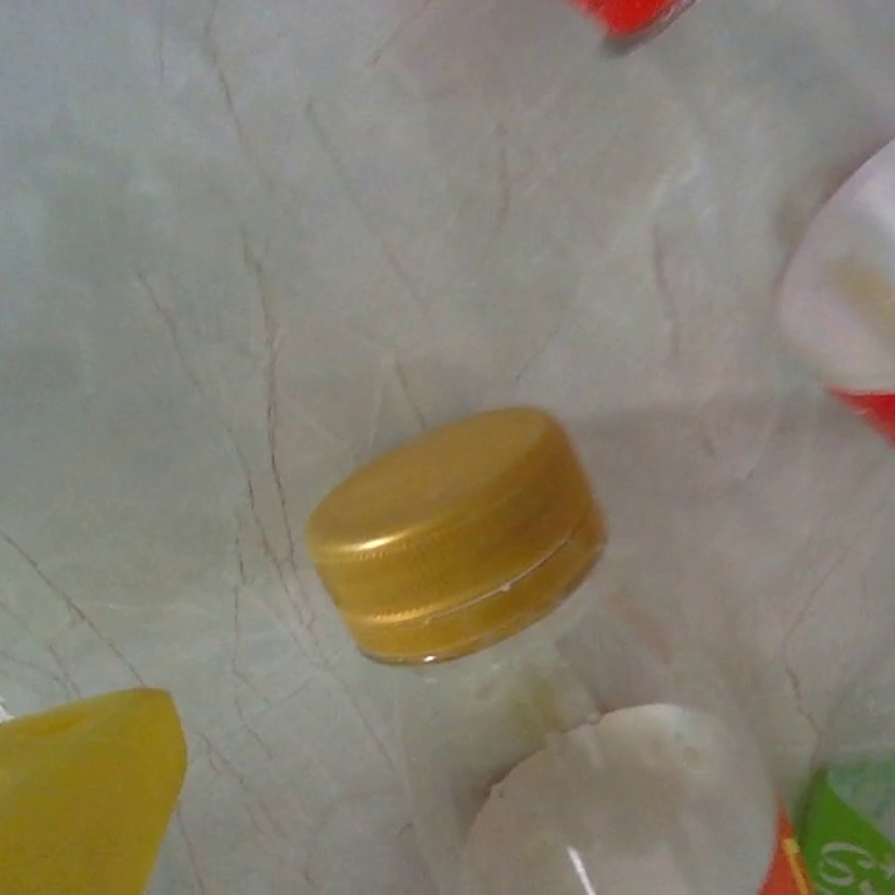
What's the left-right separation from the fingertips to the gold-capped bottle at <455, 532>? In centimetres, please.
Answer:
1.1 centimetres to the left
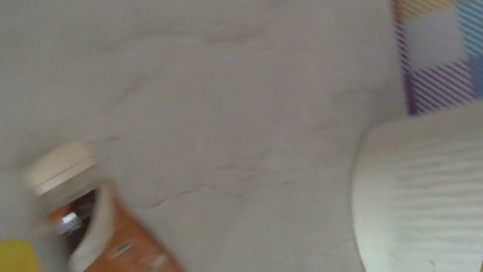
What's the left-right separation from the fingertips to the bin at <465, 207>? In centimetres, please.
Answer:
18.8 centimetres to the right
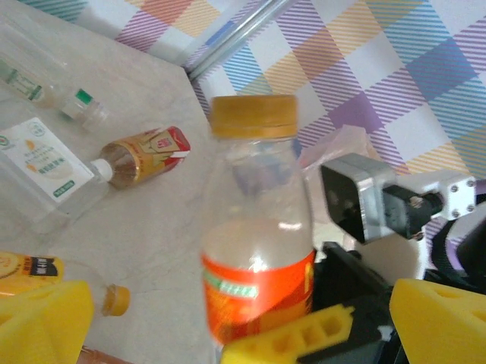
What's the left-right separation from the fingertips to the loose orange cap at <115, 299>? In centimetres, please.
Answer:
12.7 centimetres to the left
